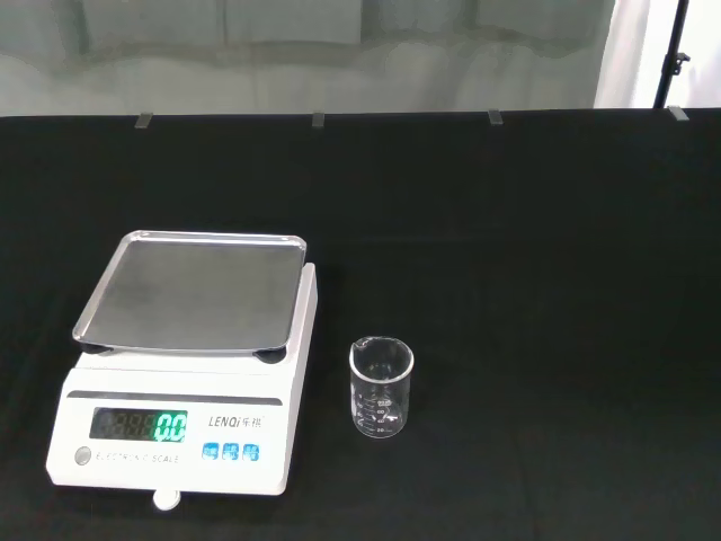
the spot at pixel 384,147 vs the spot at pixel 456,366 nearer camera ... spot at pixel 456,366
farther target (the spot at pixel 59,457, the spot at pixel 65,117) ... spot at pixel 65,117
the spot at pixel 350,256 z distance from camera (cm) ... 78.6
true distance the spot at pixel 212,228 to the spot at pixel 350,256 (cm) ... 17.6
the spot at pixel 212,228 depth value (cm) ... 82.7
